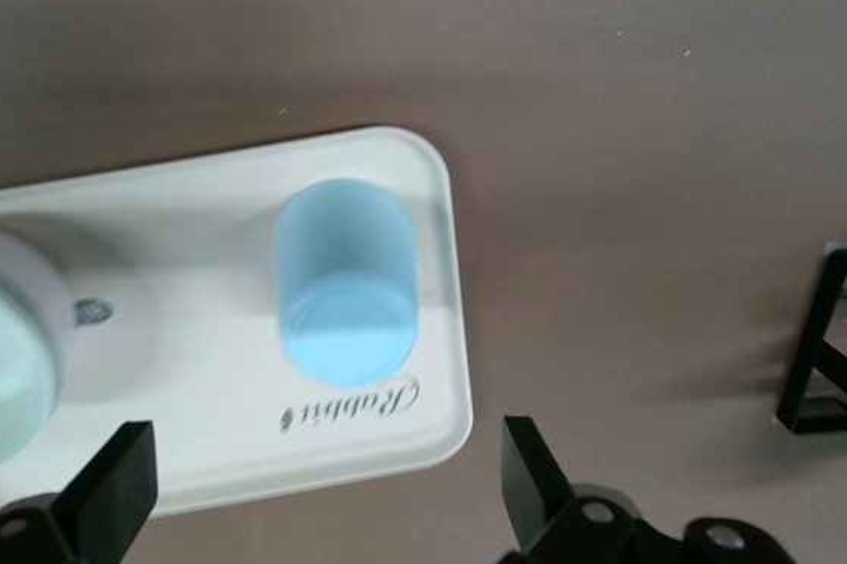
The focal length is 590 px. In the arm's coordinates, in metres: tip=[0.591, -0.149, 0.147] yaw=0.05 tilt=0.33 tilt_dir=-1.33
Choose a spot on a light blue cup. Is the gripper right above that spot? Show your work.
Light blue cup: at (344, 246)
Where the gripper would land: (329, 309)
Offset right in the picture ≈ 0.007 m
Offset up in the picture ≈ 0.014 m
Picture right, in the arm's axes = (cos(yaw), sin(yaw)) = (cos(0.05), sin(0.05)) = (0.999, 0.050)
Picture up, in the arm's axes = (-sin(yaw), cos(yaw)) = (-0.050, 0.999)
Move = offset right × picture right + offset up × picture up = 0.007 × (0.999, 0.050) + 0.014 × (-0.050, 0.999) = (0.006, 0.014) m
New position = tip + move = (0.591, -0.149) + (0.006, 0.014) = (0.597, -0.135) m
Distance to move = √(0.006² + 0.014²) = 0.015 m
Lined up (within 0.02 m)? 0.015 < 0.02, so yes
